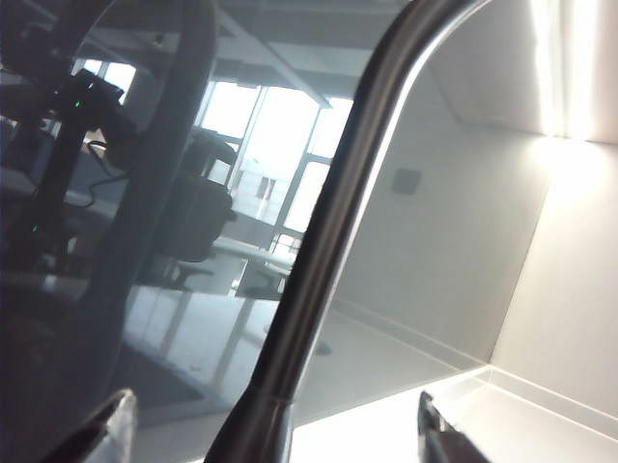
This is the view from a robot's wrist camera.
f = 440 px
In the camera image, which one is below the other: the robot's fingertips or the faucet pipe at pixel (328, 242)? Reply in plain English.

In the camera image, the robot's fingertips are below the faucet pipe at pixel (328, 242).

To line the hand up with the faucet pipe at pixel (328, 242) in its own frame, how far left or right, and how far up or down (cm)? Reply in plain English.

You'd move 1.4 centimeters to the right and 2.3 centimeters down.

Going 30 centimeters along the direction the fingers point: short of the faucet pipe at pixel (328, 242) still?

No.

